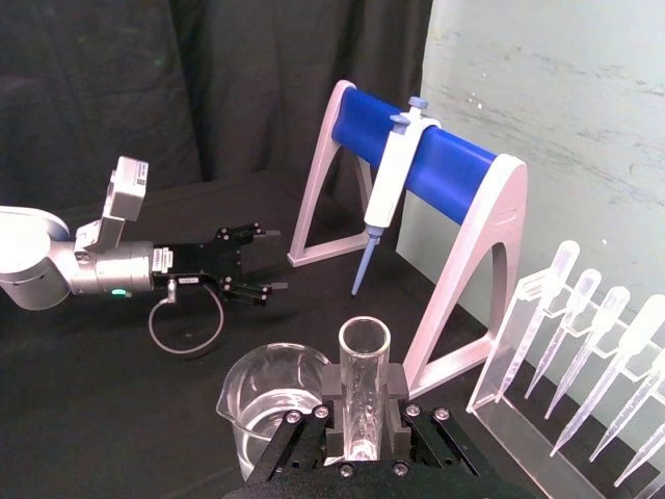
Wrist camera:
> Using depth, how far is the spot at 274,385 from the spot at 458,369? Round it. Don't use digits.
twenty-three centimetres
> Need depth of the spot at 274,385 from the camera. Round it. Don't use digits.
thirty-nine centimetres
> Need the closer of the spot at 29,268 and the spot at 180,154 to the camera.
the spot at 29,268
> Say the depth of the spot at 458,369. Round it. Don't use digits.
forty-nine centimetres
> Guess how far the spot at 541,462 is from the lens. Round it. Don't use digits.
forty-one centimetres
